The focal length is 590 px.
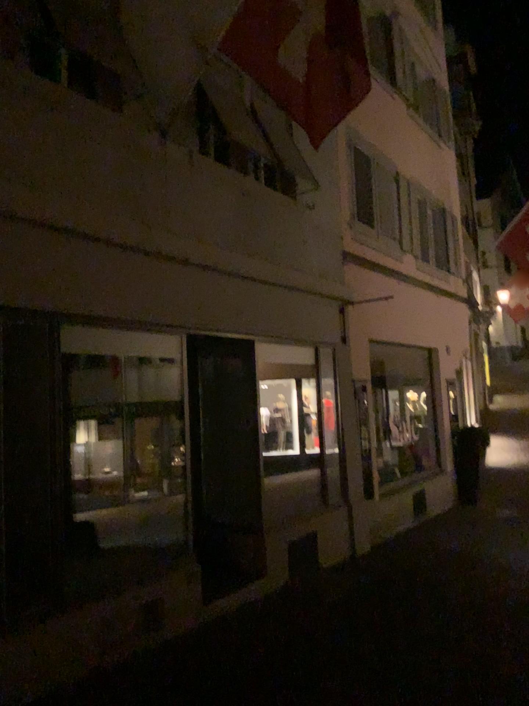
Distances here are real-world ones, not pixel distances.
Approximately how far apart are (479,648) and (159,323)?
11.1ft

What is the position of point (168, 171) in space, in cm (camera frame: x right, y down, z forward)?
(-79, -145, 489)

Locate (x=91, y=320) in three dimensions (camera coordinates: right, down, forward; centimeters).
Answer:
(-120, -18, 409)

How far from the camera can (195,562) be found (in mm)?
4676

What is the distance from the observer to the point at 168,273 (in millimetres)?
4727

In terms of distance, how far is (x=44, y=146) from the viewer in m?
3.82

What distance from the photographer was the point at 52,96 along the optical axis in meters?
3.94

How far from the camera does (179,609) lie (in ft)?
14.7

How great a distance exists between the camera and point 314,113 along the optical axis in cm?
390

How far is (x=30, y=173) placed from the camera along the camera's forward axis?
146 inches

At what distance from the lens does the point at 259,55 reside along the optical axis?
14.1ft

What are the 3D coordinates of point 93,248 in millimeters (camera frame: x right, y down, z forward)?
(-1192, -682, 4121)

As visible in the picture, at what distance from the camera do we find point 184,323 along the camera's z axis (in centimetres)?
484

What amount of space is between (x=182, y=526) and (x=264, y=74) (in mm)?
3503

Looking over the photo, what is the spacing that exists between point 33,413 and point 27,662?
143 cm

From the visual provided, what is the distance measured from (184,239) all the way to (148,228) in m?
0.39
